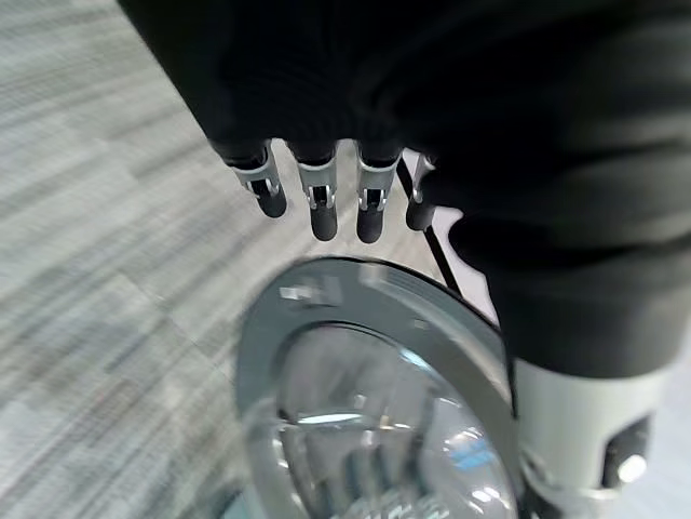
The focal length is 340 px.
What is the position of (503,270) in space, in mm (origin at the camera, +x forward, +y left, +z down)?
(58, -27, -2)

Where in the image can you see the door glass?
(367, 422)

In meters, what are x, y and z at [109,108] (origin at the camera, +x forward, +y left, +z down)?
(0.548, 0.395, -0.282)

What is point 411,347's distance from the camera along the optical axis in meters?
0.295

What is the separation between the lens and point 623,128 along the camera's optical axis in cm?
4.4

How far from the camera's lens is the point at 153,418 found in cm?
55.5

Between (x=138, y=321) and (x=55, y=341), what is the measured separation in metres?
0.106

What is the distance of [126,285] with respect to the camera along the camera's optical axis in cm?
54.5

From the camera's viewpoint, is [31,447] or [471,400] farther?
[31,447]

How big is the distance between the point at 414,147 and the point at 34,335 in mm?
600

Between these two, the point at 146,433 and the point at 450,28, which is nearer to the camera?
the point at 450,28

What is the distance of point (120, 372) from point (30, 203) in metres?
0.273

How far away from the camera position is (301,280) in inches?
12.85

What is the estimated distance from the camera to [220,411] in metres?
0.641

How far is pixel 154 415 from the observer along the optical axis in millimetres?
556

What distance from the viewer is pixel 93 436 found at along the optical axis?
493 millimetres

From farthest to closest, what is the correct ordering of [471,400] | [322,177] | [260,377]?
[260,377] > [471,400] > [322,177]

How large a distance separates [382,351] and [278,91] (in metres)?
0.275
